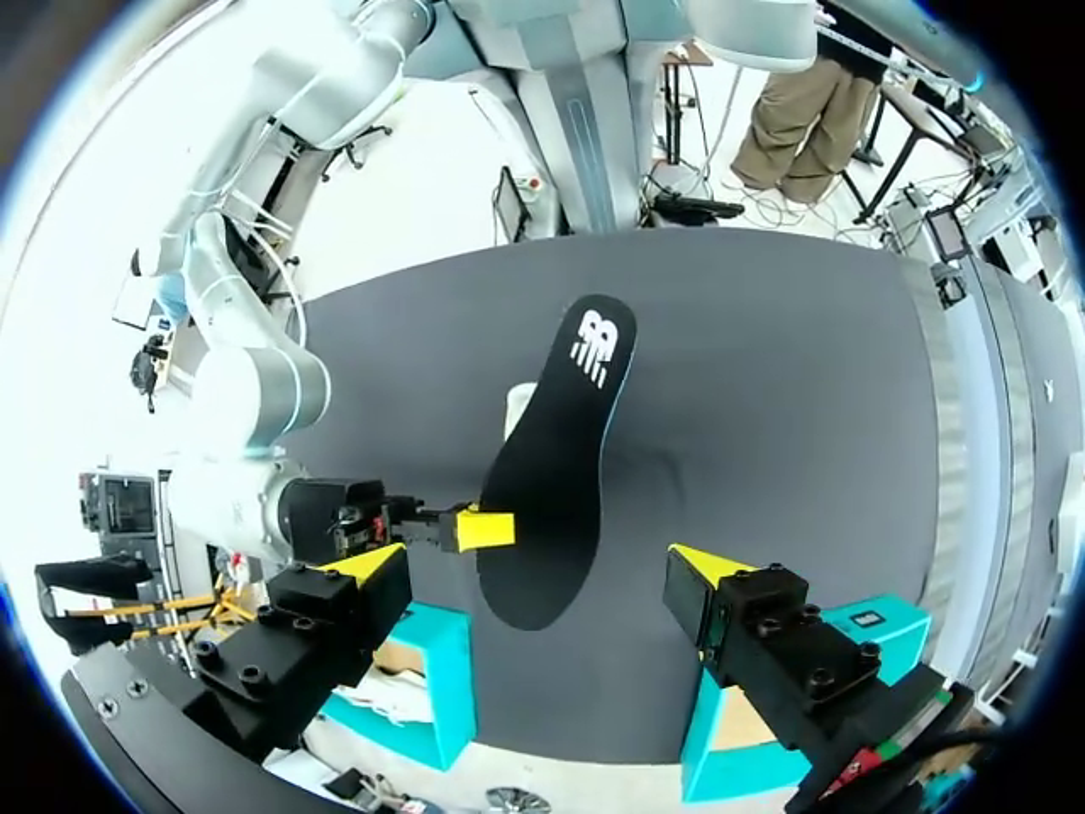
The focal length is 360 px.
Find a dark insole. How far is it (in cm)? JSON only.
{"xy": [545, 473], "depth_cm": 24.6}
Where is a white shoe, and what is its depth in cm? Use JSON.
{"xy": [397, 696], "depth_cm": 47.1}
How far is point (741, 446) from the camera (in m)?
0.463
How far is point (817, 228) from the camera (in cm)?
111.9
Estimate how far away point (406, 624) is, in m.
0.468
